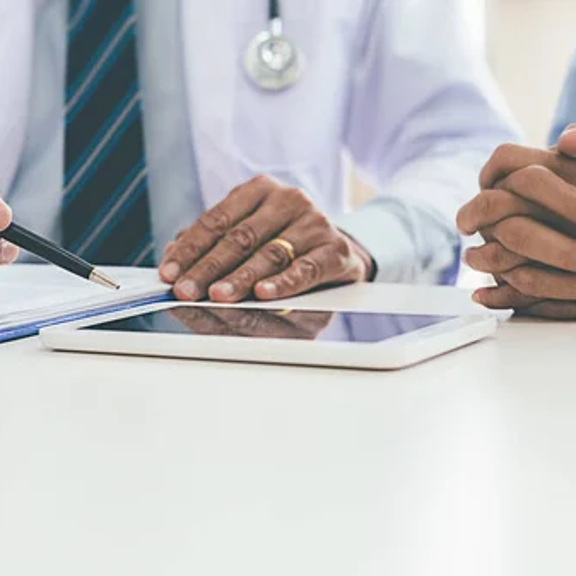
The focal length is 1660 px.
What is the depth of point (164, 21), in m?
1.354
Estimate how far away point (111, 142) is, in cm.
129.0
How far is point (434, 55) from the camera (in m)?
1.358
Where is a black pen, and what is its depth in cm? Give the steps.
Pixel: (57, 255)
Edges: (5, 229), (118, 288)
Apparent size = sqrt((118 - 5)^2 + (288 - 229)^2) = 127 px
Physical size: about 6.6 cm
Distance from the camera = focal length * physical size / apparent size = 1660 * 6.6 / 127 = 86.3 cm
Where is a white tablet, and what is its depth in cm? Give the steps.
Pixel: (270, 334)
Edges: (41, 334), (489, 334)
Apparent size = 489 - 41 = 448 px
Physical size: about 21.2 cm
Distance from the camera = focal length * physical size / apparent size = 1660 * 21.2 / 448 = 78.6 cm
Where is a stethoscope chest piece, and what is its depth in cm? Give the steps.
Pixel: (274, 60)
Edges: (272, 23), (279, 91)
Apparent size = sqrt((279 - 272)^2 + (91 - 23)^2) = 68 px
Physical size: about 5.5 cm
Distance from the camera = focal length * physical size / apparent size = 1660 * 5.5 / 68 = 134.3 cm
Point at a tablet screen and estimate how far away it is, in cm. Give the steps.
Pixel: (276, 323)
Edges: (88, 327), (450, 320)
Apparent size = sqrt((450 - 88)^2 + (327 - 320)^2) = 362 px
Physical size: about 17.8 cm
Distance from the camera = focal length * physical size / apparent size = 1660 * 17.8 / 362 = 81.6 cm
